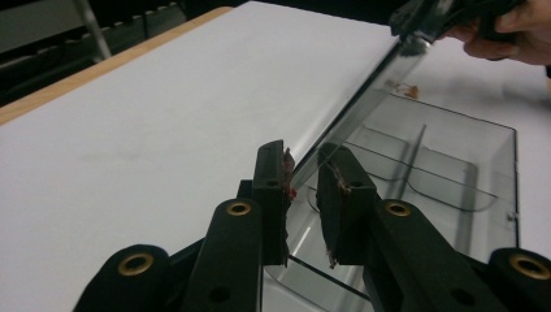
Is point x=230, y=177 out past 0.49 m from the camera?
Nope
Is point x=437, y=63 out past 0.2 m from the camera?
Yep
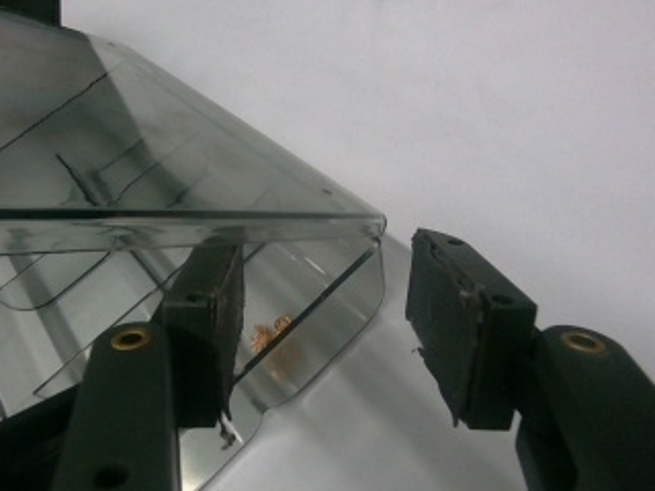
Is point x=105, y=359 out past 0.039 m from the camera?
Yep
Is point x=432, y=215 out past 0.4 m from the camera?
Nope
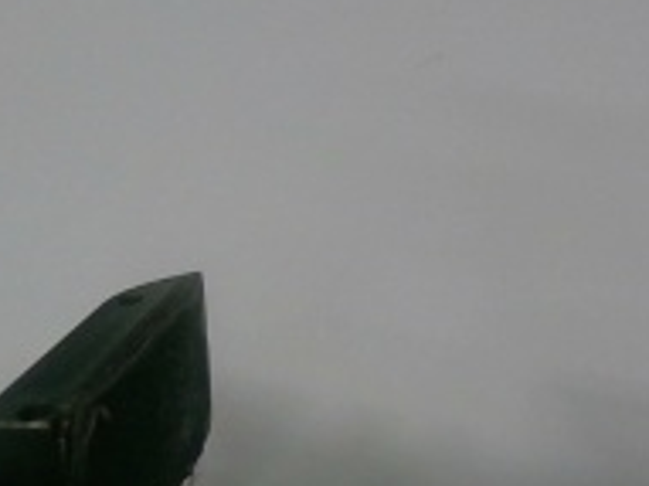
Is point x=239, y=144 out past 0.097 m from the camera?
Yep
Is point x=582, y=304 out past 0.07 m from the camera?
Yep
